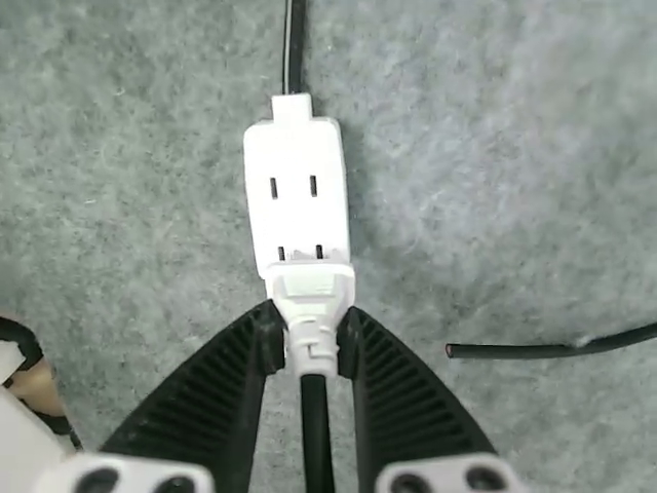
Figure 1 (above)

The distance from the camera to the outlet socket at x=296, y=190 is 0.135 m.
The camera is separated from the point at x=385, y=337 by 0.116 m.
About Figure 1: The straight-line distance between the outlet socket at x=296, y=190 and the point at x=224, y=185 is 0.040 m.
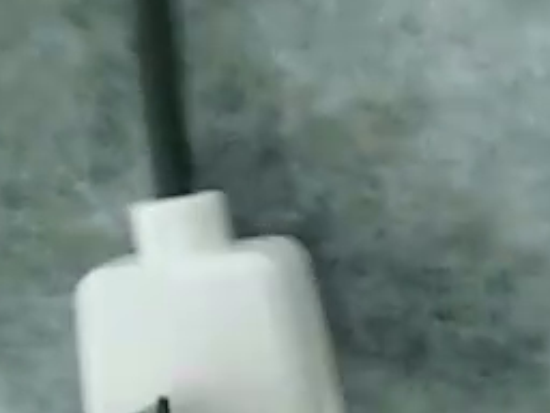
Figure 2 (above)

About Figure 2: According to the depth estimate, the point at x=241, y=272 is 0.135 m from the camera.
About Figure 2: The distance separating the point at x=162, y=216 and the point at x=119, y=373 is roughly 0.024 m.
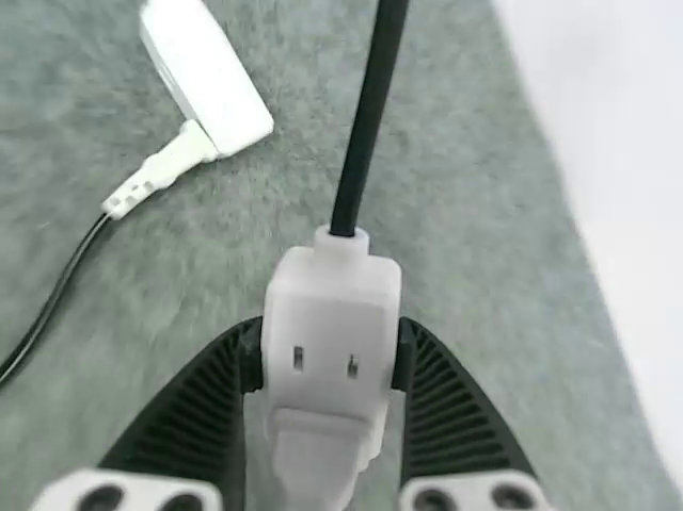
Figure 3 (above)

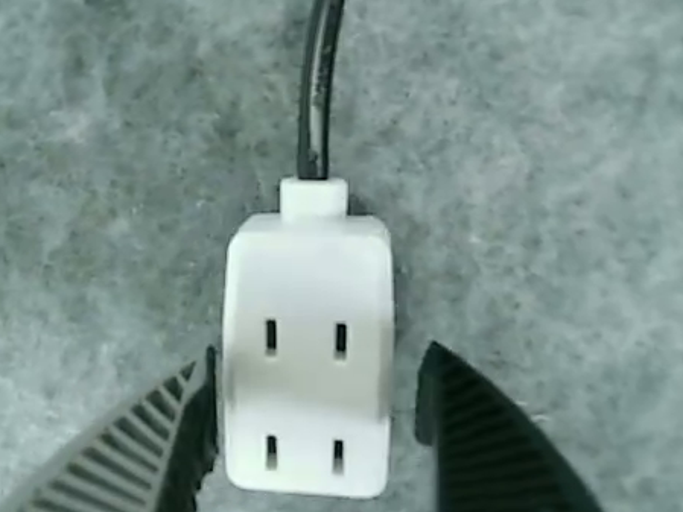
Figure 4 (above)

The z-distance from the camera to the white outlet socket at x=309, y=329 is 0.116 m.
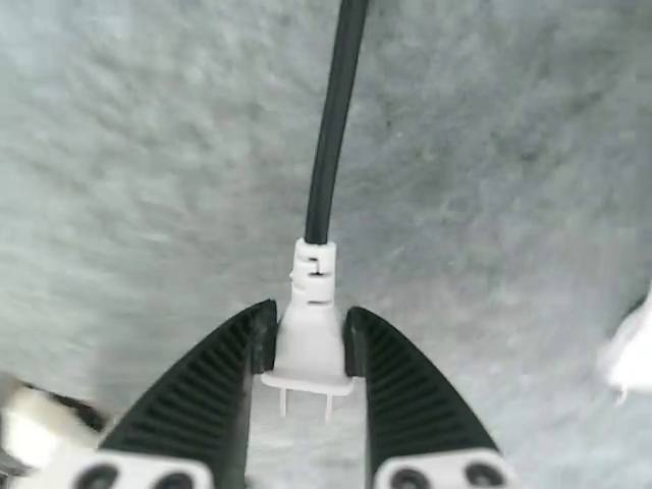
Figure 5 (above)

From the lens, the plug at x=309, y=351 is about 0.120 m away.
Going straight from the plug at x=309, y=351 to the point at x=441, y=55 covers 0.078 m.
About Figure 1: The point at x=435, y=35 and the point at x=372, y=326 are 0.090 m apart.
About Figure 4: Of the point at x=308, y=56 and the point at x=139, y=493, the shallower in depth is the point at x=139, y=493.
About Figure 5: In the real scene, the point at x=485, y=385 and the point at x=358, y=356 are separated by 0.076 m, point to point.
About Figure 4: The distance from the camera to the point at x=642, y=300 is 0.138 m.
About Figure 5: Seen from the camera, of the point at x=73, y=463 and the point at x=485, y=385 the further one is the point at x=485, y=385.
